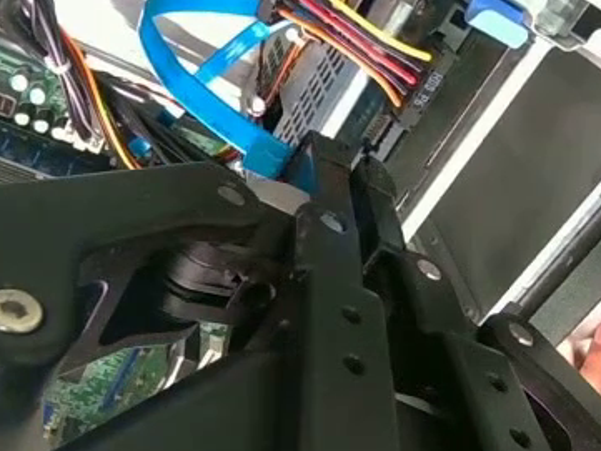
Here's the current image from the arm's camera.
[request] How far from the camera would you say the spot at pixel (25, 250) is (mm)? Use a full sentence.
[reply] The camera sees the spot at pixel (25, 250) at a depth of 80 mm.
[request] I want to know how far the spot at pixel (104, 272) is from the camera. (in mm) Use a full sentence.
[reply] The camera is separated from the spot at pixel (104, 272) by 93 mm.
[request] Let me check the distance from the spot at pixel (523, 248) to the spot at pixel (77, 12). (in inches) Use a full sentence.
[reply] From the spot at pixel (523, 248) to the spot at pixel (77, 12) it is 9.2 in.
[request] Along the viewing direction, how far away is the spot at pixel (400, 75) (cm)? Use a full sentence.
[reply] Measured from the camera, the spot at pixel (400, 75) is 18.4 cm away.
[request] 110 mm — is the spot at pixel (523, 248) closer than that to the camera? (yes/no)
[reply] No
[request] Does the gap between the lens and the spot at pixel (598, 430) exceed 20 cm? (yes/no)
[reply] No
